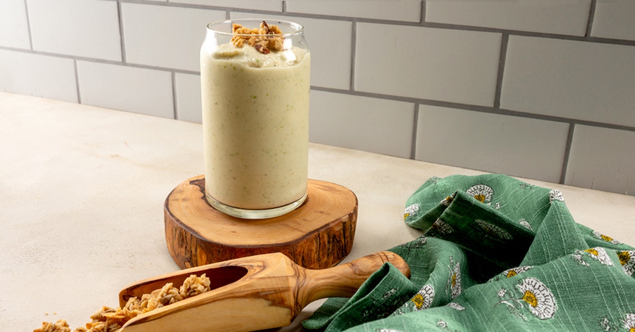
### Is the width of the tall glass cup above 36 mm?
Yes

### Length of the live edge wood round (mm)? No need to be exact.
137 mm

### How much length does the tall glass cup have (mm)? No need to be exact.
141 mm

### Estimate the actual length of the subway tile at [491, 143]. In mm, please. No need to be exact.
139 mm

### How far from the camera would you say the tall glass cup is (mm)? No need to be exact.
630 mm

### how far away is the subway tile at [491, 143] from the camera in this shot
In mm, please. No need to be exact.
841 mm

